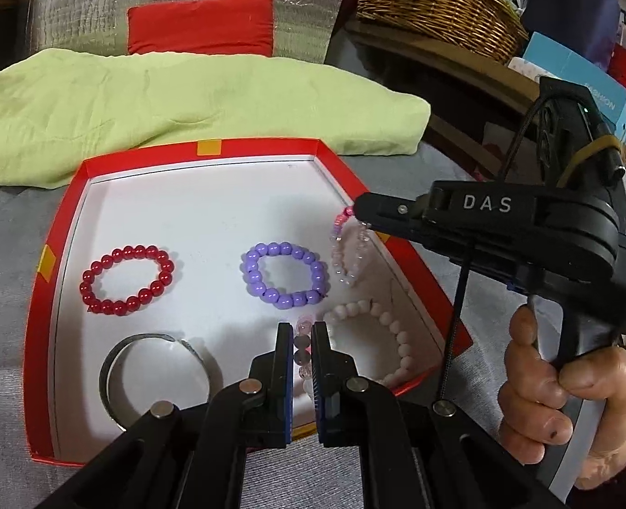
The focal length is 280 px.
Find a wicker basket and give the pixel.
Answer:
[435,5]

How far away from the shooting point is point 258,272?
7.26 inches

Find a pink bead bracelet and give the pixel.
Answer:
[301,351]

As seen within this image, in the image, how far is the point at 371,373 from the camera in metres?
0.162

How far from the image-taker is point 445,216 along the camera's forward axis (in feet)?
0.375

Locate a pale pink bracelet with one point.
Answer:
(346, 255)

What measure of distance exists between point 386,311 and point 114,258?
7.78 inches

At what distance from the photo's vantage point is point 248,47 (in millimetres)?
588

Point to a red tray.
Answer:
(67, 222)

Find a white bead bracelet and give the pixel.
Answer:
[389, 337]

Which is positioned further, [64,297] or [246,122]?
[246,122]

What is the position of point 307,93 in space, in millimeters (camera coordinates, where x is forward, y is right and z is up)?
(338, -5, 218)

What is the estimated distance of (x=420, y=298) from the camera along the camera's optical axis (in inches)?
8.15

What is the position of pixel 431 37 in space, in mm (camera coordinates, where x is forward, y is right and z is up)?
(465, 281, 497)

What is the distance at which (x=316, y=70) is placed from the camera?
0.367 meters

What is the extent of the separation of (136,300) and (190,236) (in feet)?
0.232

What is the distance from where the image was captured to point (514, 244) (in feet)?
0.299

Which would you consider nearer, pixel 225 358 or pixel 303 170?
pixel 225 358

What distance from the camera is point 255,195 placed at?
0.832 ft

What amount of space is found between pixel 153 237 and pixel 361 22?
869 millimetres

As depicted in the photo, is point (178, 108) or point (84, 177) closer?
point (84, 177)

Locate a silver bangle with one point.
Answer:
[155,370]

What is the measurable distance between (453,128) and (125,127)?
825 mm
